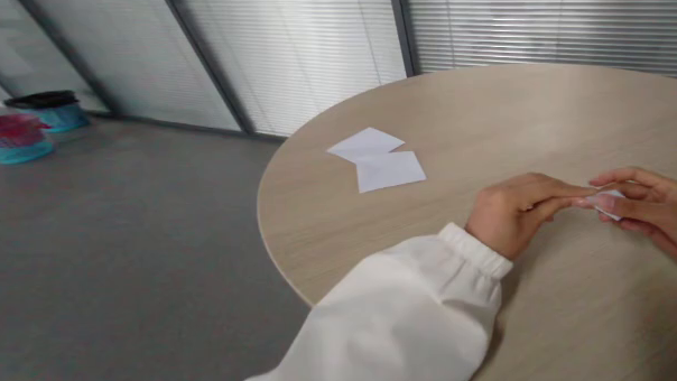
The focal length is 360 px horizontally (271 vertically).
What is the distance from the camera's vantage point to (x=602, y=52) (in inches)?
51.28

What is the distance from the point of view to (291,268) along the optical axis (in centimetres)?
42.8

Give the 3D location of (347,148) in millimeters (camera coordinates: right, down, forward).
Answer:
(11, -81, 583)

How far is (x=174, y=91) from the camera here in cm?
237.9

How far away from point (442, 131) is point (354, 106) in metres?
0.207

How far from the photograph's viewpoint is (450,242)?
293 mm

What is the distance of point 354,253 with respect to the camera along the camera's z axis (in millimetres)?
420

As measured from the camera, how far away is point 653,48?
49.94 inches

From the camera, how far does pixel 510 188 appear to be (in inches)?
10.24

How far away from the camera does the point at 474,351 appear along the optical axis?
269 mm

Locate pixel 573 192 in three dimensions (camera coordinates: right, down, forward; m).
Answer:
(0.184, 0.011, 0.262)

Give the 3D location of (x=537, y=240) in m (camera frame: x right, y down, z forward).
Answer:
(0.194, 0.075, 0.352)

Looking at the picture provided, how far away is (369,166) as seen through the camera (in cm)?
53.1
